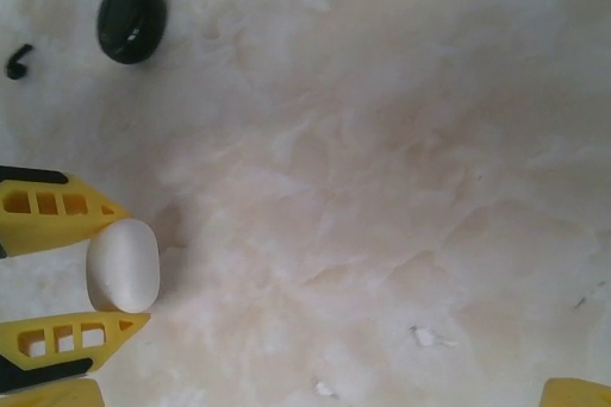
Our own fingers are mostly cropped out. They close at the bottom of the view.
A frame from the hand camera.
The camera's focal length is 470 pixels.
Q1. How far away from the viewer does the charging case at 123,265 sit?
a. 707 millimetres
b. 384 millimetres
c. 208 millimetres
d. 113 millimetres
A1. c

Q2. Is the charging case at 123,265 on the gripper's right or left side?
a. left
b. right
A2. a

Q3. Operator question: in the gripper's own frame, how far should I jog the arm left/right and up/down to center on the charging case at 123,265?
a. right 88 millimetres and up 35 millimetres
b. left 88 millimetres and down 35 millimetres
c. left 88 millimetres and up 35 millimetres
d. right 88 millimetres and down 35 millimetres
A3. b

